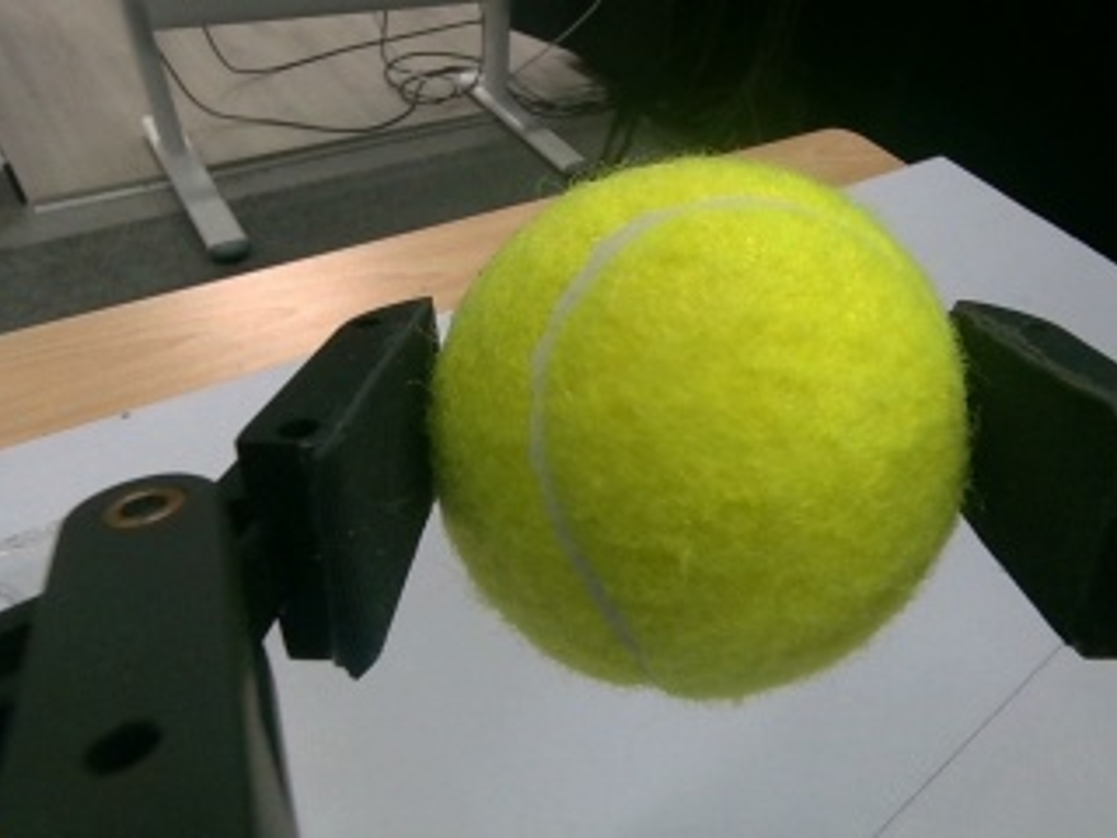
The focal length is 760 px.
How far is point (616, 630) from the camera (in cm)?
8.9
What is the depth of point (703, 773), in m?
0.25
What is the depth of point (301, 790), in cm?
22.8
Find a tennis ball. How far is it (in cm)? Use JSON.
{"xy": [699, 392], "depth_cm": 8.0}
